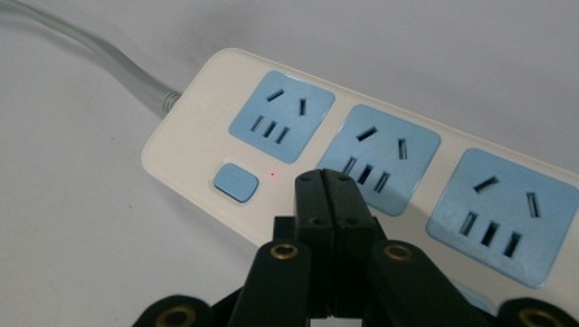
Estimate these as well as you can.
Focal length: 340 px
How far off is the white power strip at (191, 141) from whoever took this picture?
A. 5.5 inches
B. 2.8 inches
A
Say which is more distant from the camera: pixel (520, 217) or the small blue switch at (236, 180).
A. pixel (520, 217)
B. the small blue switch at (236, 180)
B
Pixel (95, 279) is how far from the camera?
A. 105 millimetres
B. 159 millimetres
B
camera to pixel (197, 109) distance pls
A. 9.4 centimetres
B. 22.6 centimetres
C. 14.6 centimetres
C
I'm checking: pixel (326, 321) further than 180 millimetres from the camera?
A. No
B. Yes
A
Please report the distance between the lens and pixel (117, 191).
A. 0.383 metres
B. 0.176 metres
B
